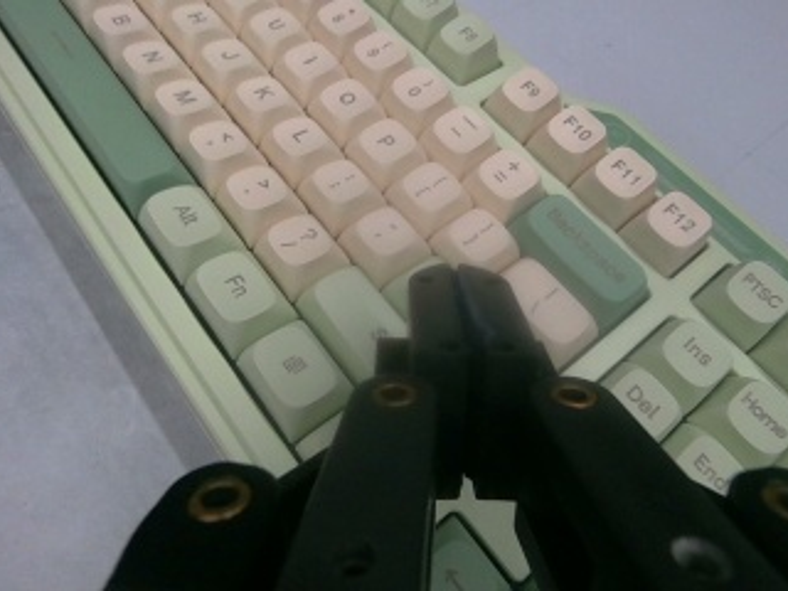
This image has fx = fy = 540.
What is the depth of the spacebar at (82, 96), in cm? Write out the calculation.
Real size ≈ 1.8 cm
Edge pixels: (60, 112), (114, 75)
Apparent size = √((114 - 60)² + (112 - 75)²) = 65 px
Distance from the camera = focal length · real size / apparent size = 540 · 1.8 / 65 = 15.0 cm
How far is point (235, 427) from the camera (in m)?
0.113
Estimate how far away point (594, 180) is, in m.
0.147
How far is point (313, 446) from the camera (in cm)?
11.1
